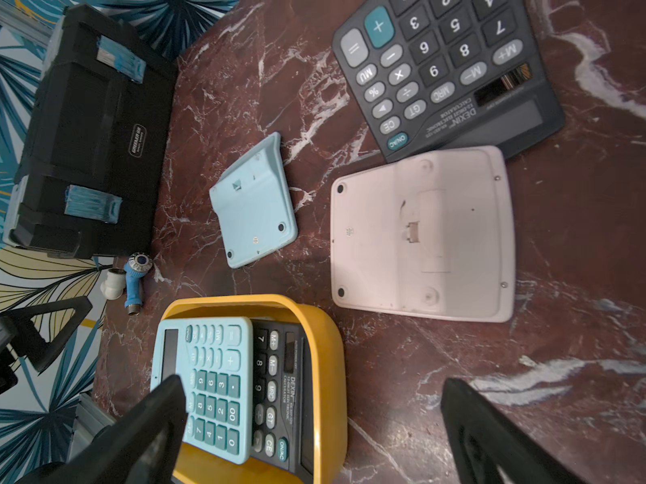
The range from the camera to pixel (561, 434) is 176 mm.
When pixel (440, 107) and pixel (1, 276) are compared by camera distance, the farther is pixel (1, 276).
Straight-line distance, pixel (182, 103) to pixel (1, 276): 480 mm.
